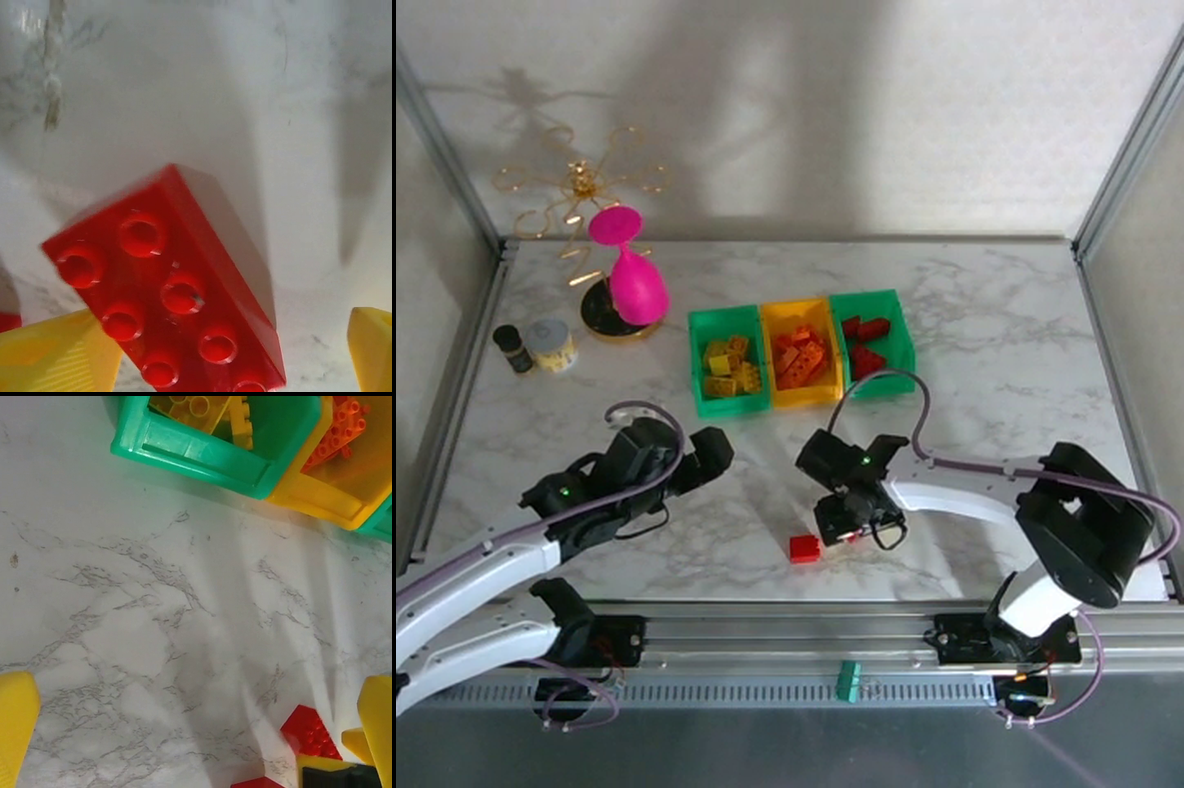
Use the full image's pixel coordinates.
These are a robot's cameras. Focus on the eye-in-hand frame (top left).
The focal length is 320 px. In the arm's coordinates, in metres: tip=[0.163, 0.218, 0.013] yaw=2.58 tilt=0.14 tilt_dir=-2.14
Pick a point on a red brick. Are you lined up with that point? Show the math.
Red brick: at (170, 302)
Where the gripper would land: (236, 322)
Offset right in the image ≈ -0.015 m
Offset up in the image ≈ 0.018 m
Image right, in the arm's axes = (cos(yaw), sin(yaw)) = (cos(2.58), sin(2.58)) = (-0.846, 0.533)
Image up, in the arm's axes = (-sin(yaw), cos(yaw)) = (-0.533, -0.846)
Move = offset right × image right + offset up × image up = -0.015 × (-0.846, 0.533) + 0.018 × (-0.533, -0.846) = (0.003, -0.023) m
New position = tip + move = (0.163, 0.218) + (0.003, -0.023) = (0.166, 0.195) m
Length of the move = √(0.003² + (-0.023)²) = 0.023 m
Lined up (within 0.02 m)? 0.023 ≥ 0.02, so no
